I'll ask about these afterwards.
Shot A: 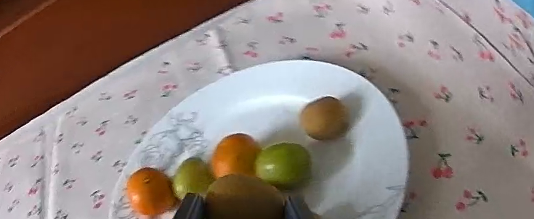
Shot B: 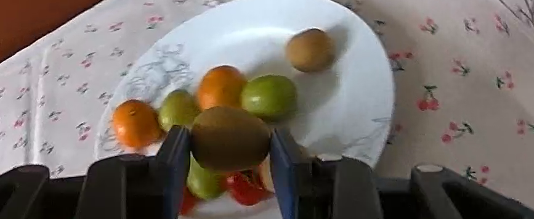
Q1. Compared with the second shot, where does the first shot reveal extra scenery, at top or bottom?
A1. Top.

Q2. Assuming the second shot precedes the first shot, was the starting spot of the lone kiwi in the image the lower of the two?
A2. No.

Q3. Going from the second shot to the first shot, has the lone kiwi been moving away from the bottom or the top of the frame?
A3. The top.

